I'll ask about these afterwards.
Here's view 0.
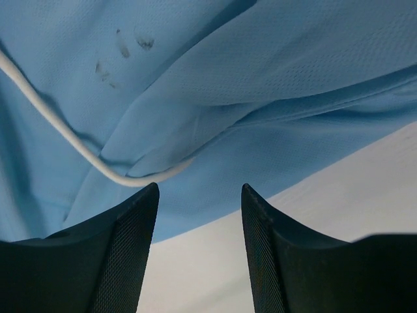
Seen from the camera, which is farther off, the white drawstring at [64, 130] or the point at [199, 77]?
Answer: white drawstring at [64, 130]
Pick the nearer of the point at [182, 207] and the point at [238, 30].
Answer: point at [238, 30]
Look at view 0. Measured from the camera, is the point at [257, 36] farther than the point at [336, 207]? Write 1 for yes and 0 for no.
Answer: 0
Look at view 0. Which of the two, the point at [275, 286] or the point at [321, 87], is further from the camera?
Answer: point at [321, 87]
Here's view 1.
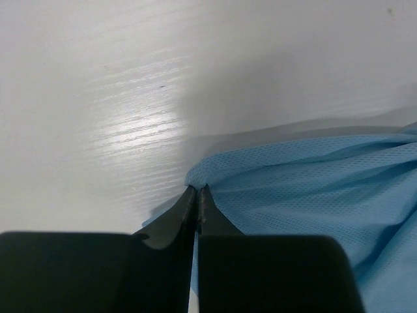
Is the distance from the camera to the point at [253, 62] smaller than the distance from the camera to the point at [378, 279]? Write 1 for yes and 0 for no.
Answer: 1
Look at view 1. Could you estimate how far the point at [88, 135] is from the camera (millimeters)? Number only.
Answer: 159
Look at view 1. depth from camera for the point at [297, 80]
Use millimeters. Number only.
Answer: 144
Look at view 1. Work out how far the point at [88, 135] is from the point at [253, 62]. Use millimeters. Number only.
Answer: 109
